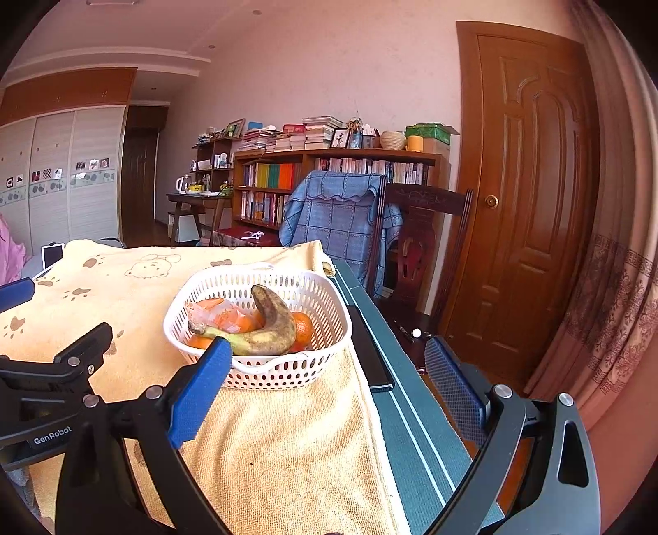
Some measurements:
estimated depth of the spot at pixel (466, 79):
0.93 m
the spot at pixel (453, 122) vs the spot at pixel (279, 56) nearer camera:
the spot at pixel (453, 122)
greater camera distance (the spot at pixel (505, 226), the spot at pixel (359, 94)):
the spot at pixel (359, 94)
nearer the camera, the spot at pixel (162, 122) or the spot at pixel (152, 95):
the spot at pixel (152, 95)
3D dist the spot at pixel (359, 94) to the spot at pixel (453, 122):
0.64 m
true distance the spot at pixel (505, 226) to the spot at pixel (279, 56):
2.29 m
